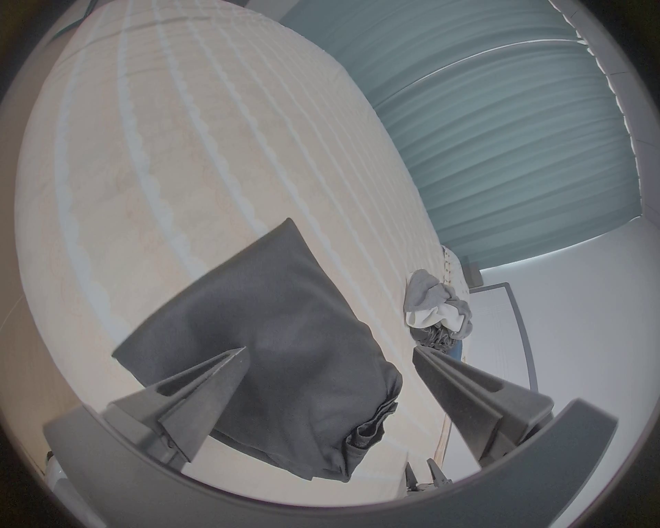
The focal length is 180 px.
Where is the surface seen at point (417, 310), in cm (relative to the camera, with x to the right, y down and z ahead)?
(20.4, 10.6, 38.1)

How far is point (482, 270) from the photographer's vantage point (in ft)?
4.466

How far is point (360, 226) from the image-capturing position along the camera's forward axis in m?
0.333

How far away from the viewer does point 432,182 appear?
1269 millimetres

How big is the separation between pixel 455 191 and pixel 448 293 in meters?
1.246

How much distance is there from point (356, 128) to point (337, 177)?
13.91 inches

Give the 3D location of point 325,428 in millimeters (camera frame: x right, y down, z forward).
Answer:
(-4, 181, 154)

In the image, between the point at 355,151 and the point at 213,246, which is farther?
the point at 355,151

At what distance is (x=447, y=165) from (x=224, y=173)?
62.44 inches

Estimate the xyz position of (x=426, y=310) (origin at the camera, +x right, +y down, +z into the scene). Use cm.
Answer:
(22.9, 10.7, 38.1)

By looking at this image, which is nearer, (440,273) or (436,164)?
(440,273)

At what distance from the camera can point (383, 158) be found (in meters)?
0.628

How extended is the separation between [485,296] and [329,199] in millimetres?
1461

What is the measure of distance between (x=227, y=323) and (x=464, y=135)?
1.707m

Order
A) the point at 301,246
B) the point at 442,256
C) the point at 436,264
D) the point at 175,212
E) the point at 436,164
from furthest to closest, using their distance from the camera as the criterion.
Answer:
the point at 436,164 → the point at 442,256 → the point at 436,264 → the point at 301,246 → the point at 175,212

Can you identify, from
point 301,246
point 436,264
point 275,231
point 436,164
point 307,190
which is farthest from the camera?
point 436,164

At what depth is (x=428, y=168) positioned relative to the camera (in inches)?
48.27

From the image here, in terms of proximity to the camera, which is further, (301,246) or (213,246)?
(301,246)

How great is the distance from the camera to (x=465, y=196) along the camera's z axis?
1.185 metres

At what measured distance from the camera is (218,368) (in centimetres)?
6.5

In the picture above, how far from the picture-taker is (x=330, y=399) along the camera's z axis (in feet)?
0.554

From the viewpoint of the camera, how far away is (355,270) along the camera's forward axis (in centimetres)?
28.6

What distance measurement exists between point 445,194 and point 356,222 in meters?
1.400
